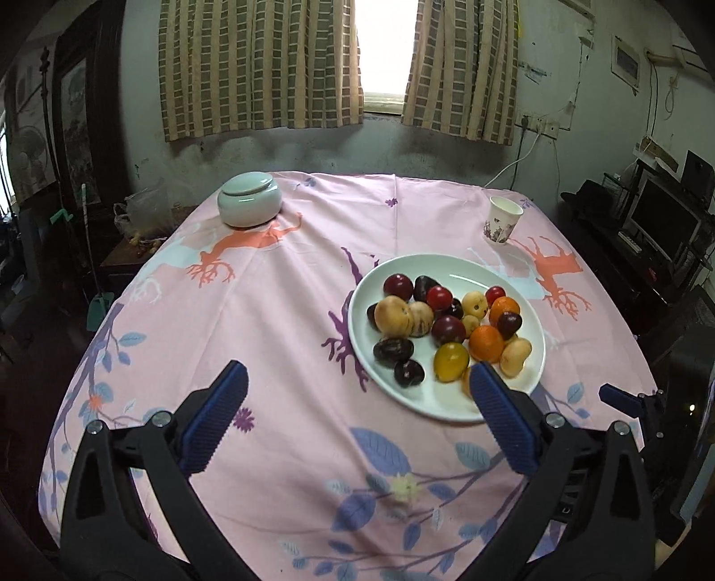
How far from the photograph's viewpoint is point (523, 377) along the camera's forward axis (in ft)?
0.882

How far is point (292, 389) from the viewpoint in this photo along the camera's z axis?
27.3 centimetres

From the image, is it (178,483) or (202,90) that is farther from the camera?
(202,90)

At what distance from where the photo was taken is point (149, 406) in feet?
0.744

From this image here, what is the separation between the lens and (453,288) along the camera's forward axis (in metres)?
0.387

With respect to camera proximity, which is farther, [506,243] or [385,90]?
[385,90]

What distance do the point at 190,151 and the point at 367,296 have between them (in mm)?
1263

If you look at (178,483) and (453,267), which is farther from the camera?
(453,267)

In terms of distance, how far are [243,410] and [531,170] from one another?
4.602ft

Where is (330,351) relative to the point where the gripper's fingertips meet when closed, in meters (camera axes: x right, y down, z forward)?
(-0.031, 0.045, 0.182)

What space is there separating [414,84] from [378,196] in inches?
22.66

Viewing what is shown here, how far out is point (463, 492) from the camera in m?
0.190

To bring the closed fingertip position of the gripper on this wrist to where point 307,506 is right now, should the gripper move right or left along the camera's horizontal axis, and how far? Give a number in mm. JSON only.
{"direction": "left", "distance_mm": 44}

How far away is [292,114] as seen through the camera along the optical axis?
33.15 inches

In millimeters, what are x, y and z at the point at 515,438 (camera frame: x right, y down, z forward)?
(52, 51, 69)

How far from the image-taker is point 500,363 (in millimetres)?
276

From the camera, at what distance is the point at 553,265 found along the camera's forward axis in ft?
1.440

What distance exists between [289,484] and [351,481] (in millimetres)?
58

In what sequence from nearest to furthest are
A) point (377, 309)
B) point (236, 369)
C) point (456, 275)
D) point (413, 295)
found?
point (236, 369)
point (377, 309)
point (413, 295)
point (456, 275)

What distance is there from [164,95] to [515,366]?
148.6cm

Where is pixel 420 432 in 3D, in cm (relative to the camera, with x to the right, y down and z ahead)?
(6.3, 14.9, 24.1)

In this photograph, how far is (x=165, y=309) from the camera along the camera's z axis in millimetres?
337

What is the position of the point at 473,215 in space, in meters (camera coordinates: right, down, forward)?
(0.265, -0.156, 0.575)

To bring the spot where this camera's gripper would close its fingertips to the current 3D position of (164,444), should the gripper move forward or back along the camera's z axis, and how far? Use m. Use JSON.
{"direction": "back", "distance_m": 0.078}

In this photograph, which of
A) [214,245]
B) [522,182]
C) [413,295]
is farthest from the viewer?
[522,182]

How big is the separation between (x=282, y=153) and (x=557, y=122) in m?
1.312

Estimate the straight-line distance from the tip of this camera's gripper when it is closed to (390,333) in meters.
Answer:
0.154
